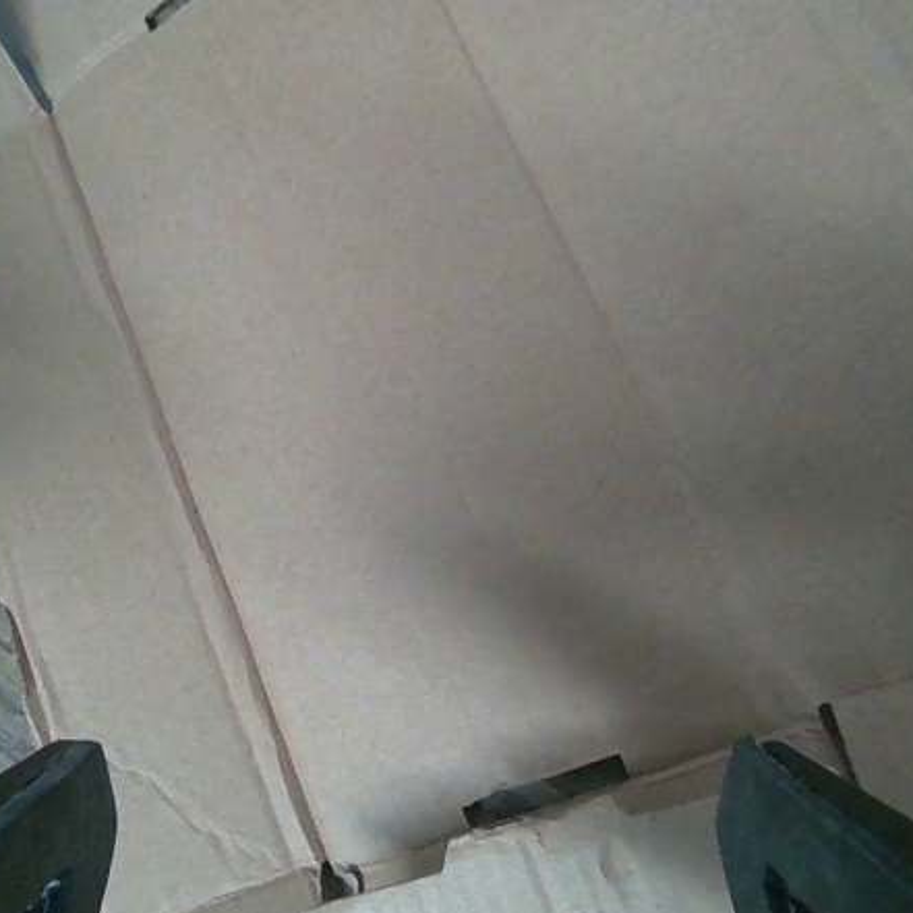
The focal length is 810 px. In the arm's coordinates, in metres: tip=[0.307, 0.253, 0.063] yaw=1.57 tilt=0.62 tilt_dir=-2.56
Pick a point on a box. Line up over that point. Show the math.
Box: pixel (479, 394)
Spot straight below the gripper: (521, 713)
Error right in the image ≈ -0.006 m
Error up in the image ≈ 0.056 m
Image right, in the arm's axes = (cos(yaw), sin(yaw)) = (cos(1.57), sin(1.57)) = (0.001, 1.000)
Image up, in the arm's axes = (-sin(yaw), cos(yaw)) = (-1.000, 0.001)
Move = error right × image right + error up × image up = -0.006 × (0.001, 1.000) + 0.056 × (-1.000, 0.001) = (-0.056, -0.006) m
Target = tip + move = (0.307, 0.253) + (-0.056, -0.006) = (0.251, 0.247) m
Length of the move = √((-0.056)² + (-0.006)²) = 0.056 m
Lined up already (within 0.02 m)? 0.056 ≥ 0.02, so no
